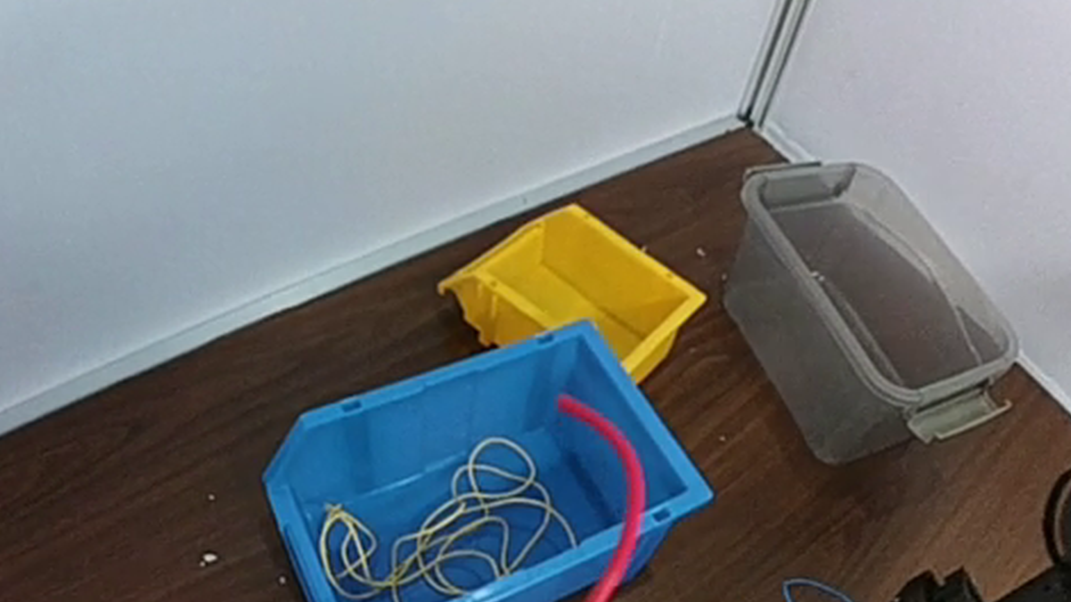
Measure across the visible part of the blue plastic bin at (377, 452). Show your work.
Physical size ≈ 24.5 cm
Edge pixels: (298, 579), (649, 404)
Size in pixels = √((649 − 298)² + (579 − 404)²) = 392 px
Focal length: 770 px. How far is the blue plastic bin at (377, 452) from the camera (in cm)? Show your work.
Distance = focal length × physical size ÷ size in pixels = 770 × 24.5 ÷ 392 = 48.1 cm
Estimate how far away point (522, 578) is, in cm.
39.2
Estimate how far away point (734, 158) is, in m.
0.870
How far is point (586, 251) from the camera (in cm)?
65.7
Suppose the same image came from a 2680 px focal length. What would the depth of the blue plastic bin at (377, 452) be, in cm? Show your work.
Distance = focal length × physical size ÷ size in pixels = 2680 × 24.5 ÷ 392 = 167.5 cm
